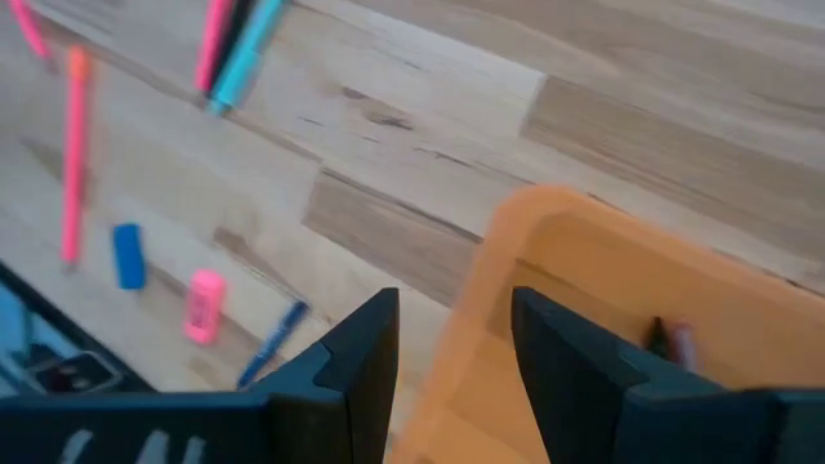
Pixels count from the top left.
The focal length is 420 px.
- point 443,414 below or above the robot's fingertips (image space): Below.
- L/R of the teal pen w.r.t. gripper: Left.
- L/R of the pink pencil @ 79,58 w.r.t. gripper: Left.
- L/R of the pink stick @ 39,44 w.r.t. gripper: Left.
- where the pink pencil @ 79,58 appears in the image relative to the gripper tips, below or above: Above.
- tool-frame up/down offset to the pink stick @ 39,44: Up 0.082 m.
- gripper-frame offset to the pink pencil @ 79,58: Left 0.277 m / up 0.070 m / forward 0.253 m.
